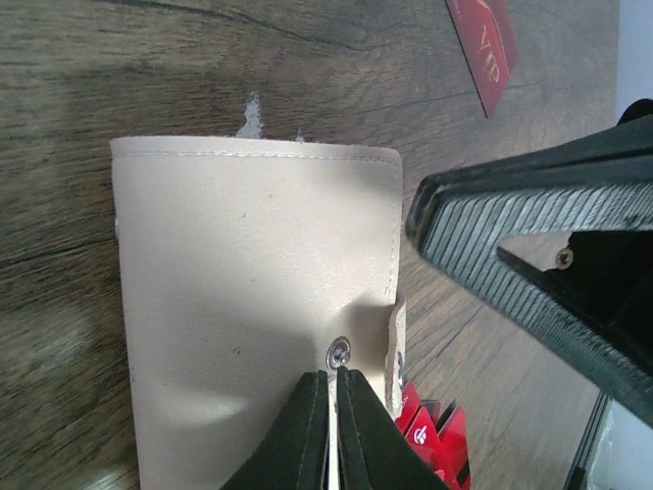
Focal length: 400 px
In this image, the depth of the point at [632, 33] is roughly 45.3cm.
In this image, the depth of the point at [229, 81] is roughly 9.7cm.
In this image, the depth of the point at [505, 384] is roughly 26.0cm.
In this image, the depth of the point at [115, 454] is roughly 8.5cm.
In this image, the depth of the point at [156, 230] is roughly 7.2cm.
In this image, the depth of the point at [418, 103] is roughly 15.8cm.
